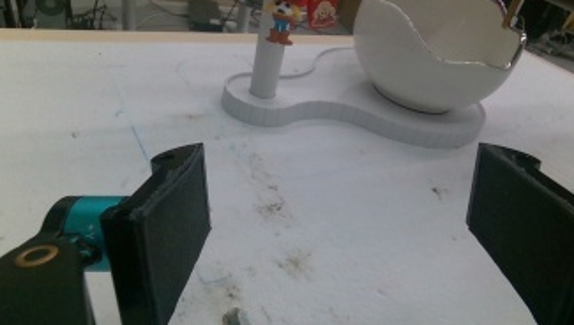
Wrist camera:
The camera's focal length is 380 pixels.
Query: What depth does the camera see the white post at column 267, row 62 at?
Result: approx. 0.273 m
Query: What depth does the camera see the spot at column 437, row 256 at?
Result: approx. 0.208 m
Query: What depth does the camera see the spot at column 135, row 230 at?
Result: approx. 0.067 m
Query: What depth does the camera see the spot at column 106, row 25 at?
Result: approx. 1.825 m
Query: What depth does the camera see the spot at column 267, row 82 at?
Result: approx. 0.281 m
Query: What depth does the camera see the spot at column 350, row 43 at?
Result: approx. 0.483 m
